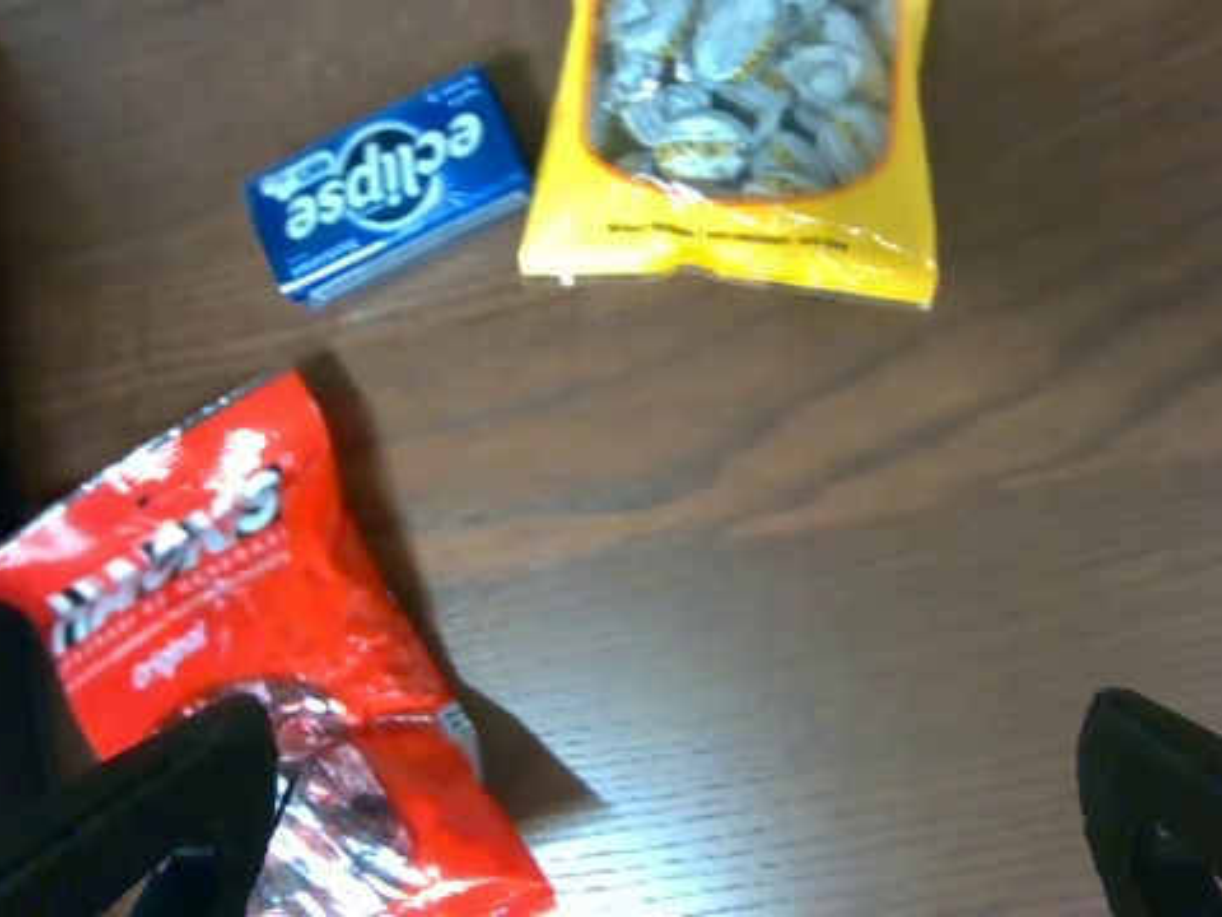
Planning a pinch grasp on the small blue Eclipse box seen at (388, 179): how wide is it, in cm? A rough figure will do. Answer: 4cm.
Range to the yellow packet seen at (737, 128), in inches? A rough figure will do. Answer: 8in.
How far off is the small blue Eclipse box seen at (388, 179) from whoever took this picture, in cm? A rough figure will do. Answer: 23cm.
